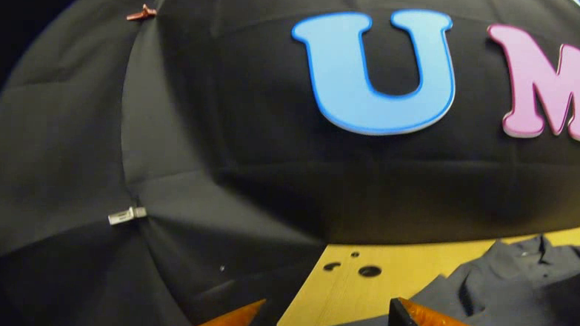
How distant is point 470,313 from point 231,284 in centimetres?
56.3

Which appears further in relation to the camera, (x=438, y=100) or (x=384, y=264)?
(x=384, y=264)

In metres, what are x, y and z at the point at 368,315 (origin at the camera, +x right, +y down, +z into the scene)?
(0.123, 0.286, 0.302)

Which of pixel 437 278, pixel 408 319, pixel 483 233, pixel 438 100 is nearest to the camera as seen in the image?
pixel 408 319

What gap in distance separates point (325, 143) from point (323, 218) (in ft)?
0.73

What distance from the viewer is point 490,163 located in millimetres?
373

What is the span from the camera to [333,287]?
1.335 feet

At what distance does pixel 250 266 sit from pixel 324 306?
0.28 meters

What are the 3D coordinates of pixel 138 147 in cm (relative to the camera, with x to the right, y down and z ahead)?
(-38.6, -6.0, 51.7)

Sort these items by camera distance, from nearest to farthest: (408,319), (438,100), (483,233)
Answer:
1. (408,319)
2. (438,100)
3. (483,233)

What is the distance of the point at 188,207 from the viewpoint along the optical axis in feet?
1.80

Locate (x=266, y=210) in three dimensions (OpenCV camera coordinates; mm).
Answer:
(-62, 136, 590)

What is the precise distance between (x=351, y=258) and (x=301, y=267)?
0.523 feet

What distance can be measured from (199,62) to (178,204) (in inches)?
15.79

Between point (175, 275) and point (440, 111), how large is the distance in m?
0.74

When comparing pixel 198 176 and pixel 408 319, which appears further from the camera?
pixel 198 176

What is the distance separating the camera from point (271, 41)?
0.46 metres

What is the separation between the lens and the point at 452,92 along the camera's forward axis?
36.6cm

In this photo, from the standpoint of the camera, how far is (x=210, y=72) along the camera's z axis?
520 millimetres

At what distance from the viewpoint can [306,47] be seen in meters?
0.44

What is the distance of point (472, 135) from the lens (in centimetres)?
37.4

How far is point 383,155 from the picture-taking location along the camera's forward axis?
460mm

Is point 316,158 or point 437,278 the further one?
point 316,158
